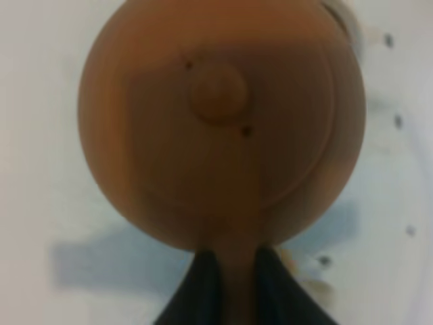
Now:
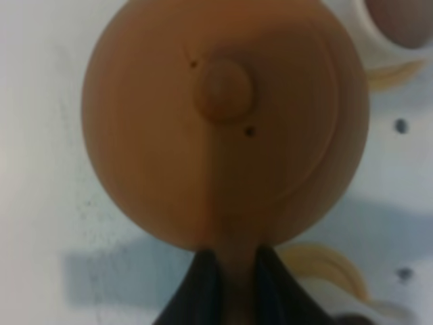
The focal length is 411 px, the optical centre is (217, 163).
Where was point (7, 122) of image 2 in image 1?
[21, 112]
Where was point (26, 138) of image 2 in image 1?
[35, 126]
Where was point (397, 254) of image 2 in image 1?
[310, 237]
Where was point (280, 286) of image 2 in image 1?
on the gripper
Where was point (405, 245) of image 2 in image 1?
[316, 230]
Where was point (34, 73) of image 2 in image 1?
[46, 76]
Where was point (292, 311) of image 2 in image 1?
on the gripper
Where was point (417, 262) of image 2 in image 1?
[324, 244]
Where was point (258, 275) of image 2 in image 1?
on the gripper
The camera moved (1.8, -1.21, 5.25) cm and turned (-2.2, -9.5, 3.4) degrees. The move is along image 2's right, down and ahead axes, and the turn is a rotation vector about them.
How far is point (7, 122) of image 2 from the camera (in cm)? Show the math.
In image 1: (21, 112)
Lens distortion: small
With the camera's turn undone = (21, 112) rotated by (2.2, 9.5, -3.4) degrees = (96, 109)
Parallax in x = 96 - 7 = 89 px
Pixels from centre = 96 - 217 = -121 px
Depth = (focal length × move right - pixels from centre × move ahead) / parallax = (411 × 1.8 - (-121) × 5.25) / 89 = (739.8 - (-635.25)) / 89 = 1375.05 / 89 = 15.4 cm
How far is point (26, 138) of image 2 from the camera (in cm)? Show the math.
In image 1: (35, 126)
Lens distortion: small
With the camera's turn undone = (35, 126) rotated by (2.2, 9.5, -3.4) degrees = (109, 121)
Parallax in x = 109 - 26 = 83 px
Pixels from centre = 109 - 217 = -108 px
Depth = (focal length × move right - pixels from centre × move ahead) / parallax = (411 × 1.8 - (-108) × 5.25) / 83 = (739.8 - (-567)) / 83 = 1306.8 / 83 = 15.7 cm
